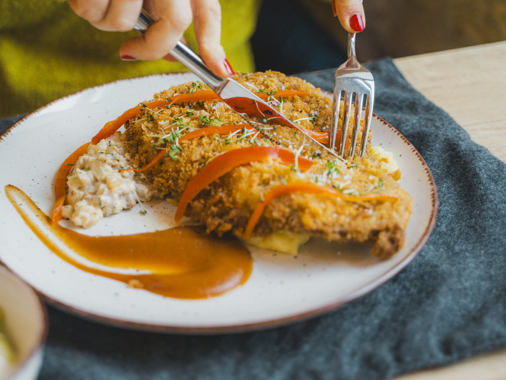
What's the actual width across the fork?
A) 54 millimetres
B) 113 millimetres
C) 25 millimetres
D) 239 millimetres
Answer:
C
